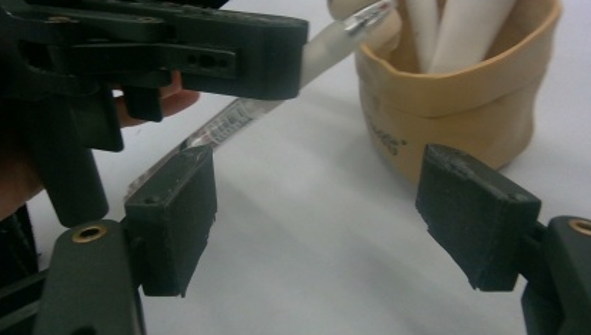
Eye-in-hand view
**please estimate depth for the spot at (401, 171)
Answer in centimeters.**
roughly 15.9 cm

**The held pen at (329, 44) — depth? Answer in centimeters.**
roughly 10.0 cm

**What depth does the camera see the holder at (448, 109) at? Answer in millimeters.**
roughly 112 mm

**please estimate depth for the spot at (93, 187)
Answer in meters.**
roughly 0.175 m

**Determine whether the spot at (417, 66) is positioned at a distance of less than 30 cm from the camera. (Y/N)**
Y

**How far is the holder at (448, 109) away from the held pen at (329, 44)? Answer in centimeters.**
roughly 5.0 cm

